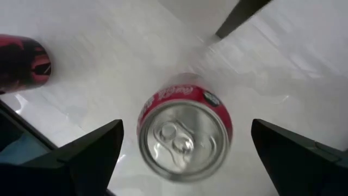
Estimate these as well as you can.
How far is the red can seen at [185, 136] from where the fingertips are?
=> 7 millimetres
